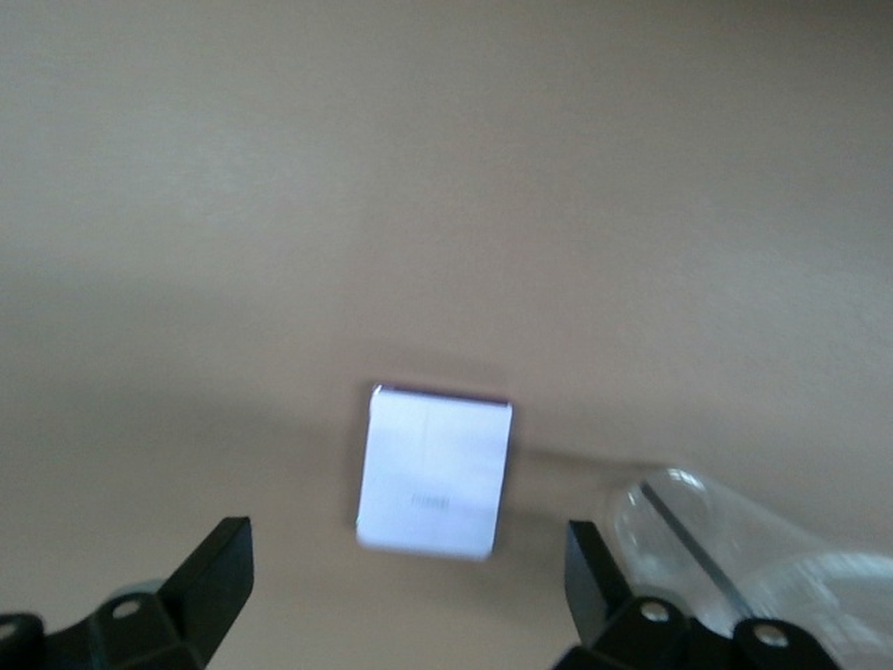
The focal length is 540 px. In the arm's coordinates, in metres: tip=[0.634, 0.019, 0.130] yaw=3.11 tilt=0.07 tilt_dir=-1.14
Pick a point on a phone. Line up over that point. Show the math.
Phone: at (434, 471)
Spot straight below the gripper: (434, 437)
Gap right in the picture ≈ 0.000 m
Gap up in the picture ≈ -0.018 m
Picture right, in the arm's axes = (cos(yaw), sin(yaw)) = (cos(3.11), sin(3.11)) = (-1.000, 0.032)
Picture up, in the arm's axes = (-sin(yaw), cos(yaw)) = (-0.032, -1.000)
Move = gap right × picture right + gap up × picture up = 0.000 × (-1.000, 0.032) + (-0.018) × (-0.032, -1.000) = (0.001, 0.018) m
New position = tip + move = (0.634, 0.019) + (0.001, 0.018) = (0.635, 0.037) m
Length of the move = √(0.001² + 0.018²) = 0.018 m
Lined up before the move (within 0.02 m)? 0.018 < 0.02, so yes
